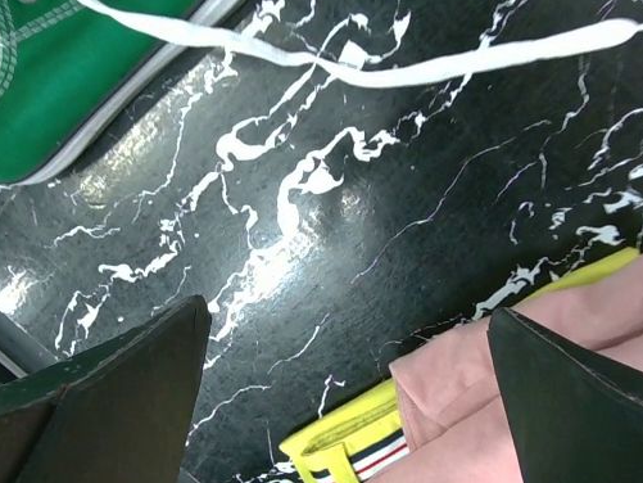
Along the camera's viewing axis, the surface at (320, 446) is twenty-eight centimetres out.
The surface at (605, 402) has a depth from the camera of eight centimetres.
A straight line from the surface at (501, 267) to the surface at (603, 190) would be six centimetres long.
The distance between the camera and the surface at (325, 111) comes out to twenty-six centimetres.
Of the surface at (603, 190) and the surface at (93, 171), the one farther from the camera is the surface at (93, 171).
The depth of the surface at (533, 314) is twenty-three centimetres.
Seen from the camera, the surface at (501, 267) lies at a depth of twenty-seven centimetres.
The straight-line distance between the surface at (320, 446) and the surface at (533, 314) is fourteen centimetres.
